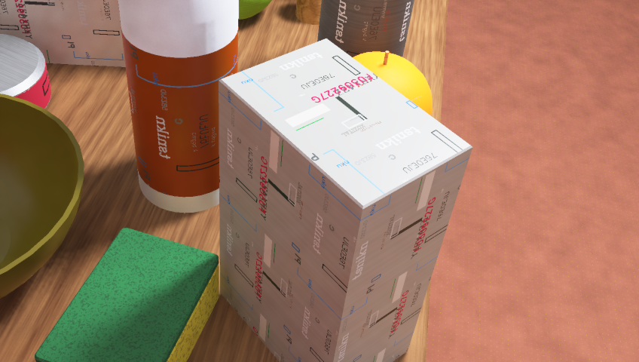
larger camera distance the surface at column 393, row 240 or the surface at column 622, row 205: The surface at column 622, row 205.
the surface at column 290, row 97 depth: 31.6 centimeters.
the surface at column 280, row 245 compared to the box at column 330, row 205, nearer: The box at column 330, row 205.
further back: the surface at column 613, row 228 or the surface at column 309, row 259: The surface at column 613, row 228.
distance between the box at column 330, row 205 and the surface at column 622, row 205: 134.6 centimeters.
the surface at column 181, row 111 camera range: 41.5 centimeters.
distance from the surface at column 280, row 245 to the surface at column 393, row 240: 5.9 centimeters.
